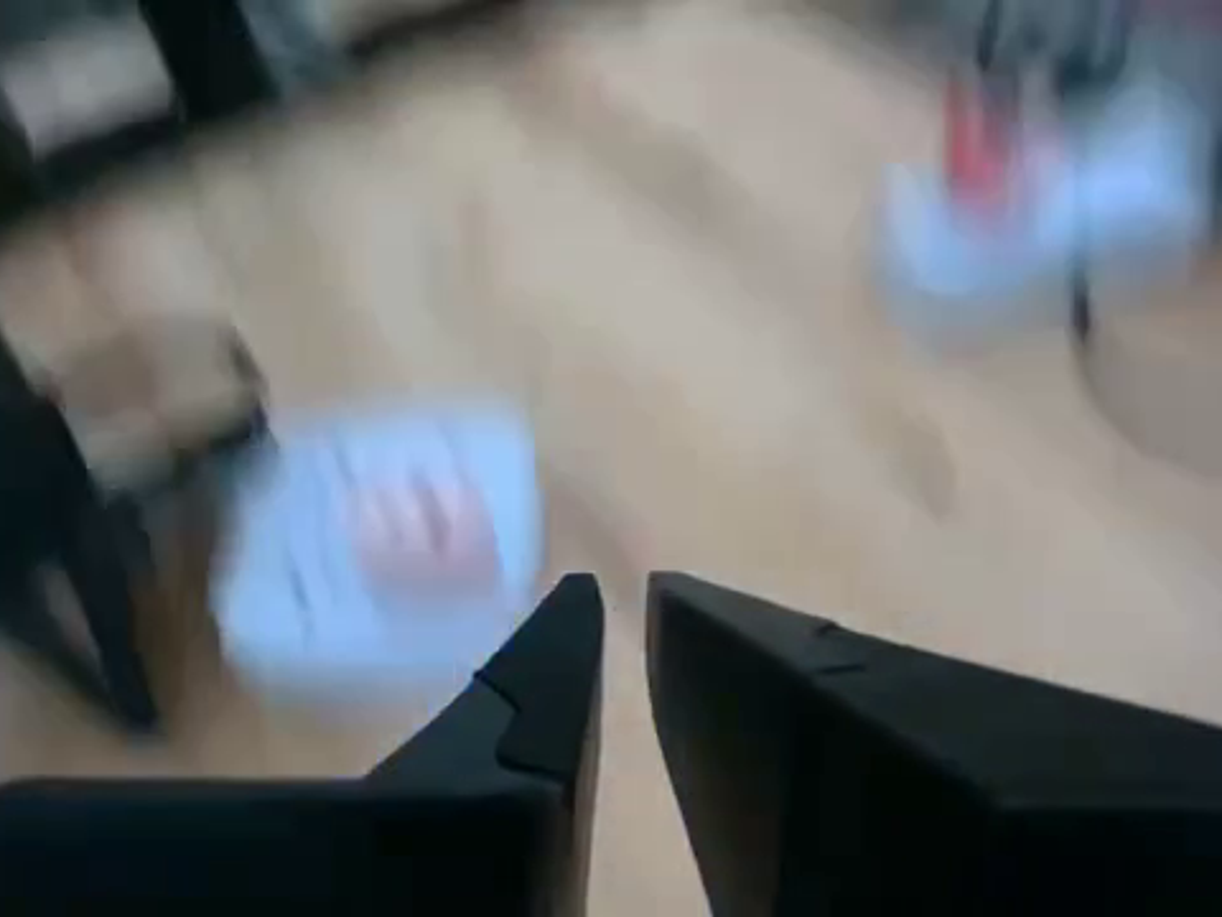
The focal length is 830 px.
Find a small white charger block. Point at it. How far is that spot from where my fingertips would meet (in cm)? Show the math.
Where the fingertips would meet: pixel (618, 603), depth ≈ 10.9 cm
Small white charger block: pixel (385, 559), depth ≈ 27.9 cm
Ahead = object depth − fingertip depth = 27.9 − 10.9 = 17.0 cm
Right of the fingertips ≈ -6.2 cm
Down from the fingertips ≈ 1.4 cm
Distance = √(ahead² + right² + down²) = √(17.0² + (-6.2)² + 1.4²) = 18.1 cm
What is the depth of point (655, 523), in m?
0.33
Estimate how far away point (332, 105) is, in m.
0.54
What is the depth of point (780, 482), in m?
0.34
